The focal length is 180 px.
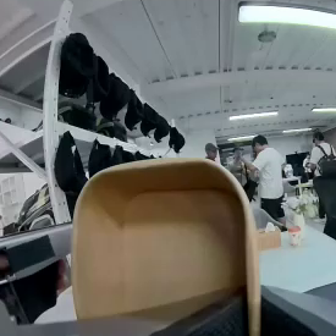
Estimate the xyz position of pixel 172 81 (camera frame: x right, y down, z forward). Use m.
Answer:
(0.009, -1.490, 3.255)

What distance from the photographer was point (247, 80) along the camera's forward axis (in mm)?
2922

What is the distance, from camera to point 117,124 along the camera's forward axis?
4.909 feet

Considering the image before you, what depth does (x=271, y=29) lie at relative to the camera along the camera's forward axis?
1.864 m

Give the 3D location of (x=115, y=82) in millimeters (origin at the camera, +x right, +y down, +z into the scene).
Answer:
(-296, -444, 1027)

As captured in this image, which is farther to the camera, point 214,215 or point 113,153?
point 113,153

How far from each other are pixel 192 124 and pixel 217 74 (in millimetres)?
2288

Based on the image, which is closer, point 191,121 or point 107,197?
point 107,197

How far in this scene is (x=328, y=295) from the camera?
0.447 meters

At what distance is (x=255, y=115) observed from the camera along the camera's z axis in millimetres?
3998

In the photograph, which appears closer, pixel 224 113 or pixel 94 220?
pixel 94 220

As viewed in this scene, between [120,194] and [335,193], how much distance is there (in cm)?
192.8

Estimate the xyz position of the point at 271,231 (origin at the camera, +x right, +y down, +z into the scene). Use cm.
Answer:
(62.9, 40.3, 98.8)

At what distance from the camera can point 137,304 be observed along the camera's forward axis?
0.453 feet

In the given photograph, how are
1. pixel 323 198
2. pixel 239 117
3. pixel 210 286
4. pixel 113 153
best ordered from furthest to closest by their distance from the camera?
pixel 239 117
pixel 323 198
pixel 113 153
pixel 210 286

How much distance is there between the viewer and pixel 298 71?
8.602 feet

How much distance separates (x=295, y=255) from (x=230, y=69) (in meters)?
3.096

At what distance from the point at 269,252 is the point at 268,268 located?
199 millimetres

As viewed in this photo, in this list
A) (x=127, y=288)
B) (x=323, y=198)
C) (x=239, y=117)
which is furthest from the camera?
(x=239, y=117)

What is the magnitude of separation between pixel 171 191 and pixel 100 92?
913mm

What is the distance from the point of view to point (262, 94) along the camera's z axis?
3799 mm

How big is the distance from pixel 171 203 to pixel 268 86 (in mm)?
4151

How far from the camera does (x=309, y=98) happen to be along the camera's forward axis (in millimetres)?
3731
